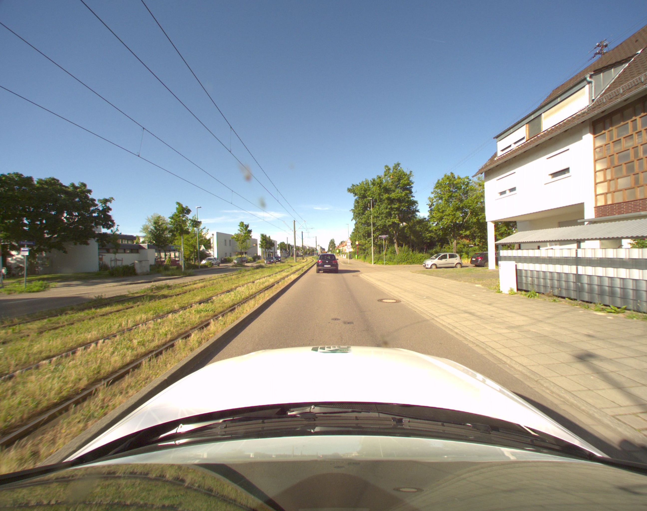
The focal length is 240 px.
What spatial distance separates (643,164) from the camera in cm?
901

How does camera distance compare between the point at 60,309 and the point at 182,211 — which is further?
the point at 182,211

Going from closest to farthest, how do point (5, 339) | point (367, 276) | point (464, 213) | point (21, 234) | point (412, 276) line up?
point (5, 339), point (412, 276), point (367, 276), point (21, 234), point (464, 213)

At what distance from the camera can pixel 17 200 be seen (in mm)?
18607

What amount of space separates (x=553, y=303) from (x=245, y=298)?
8981mm

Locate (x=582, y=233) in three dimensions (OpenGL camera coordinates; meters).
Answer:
(6.11, 0.49, -5.82)

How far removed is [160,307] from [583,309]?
10548 mm

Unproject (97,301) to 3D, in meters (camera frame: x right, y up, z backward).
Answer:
(-8.37, -1.70, -8.79)

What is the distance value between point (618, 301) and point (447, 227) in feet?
95.2

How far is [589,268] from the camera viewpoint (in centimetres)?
553

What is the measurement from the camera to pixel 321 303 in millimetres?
7708

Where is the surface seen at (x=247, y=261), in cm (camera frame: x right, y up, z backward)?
(-1792, -166, -5401)

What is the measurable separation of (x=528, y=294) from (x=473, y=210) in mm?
26171

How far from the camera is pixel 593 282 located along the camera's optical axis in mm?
5454

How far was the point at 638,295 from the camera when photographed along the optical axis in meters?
4.68

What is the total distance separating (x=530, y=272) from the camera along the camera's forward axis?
23.4 feet

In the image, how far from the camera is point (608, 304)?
506 centimetres

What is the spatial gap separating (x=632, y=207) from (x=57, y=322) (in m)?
19.1

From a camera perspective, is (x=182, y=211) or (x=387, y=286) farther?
(x=182, y=211)

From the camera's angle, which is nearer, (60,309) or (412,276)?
(60,309)

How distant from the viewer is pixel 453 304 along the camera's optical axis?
6.90m

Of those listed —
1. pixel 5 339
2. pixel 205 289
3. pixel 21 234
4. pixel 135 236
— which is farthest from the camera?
pixel 135 236

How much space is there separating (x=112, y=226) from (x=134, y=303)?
66.0ft
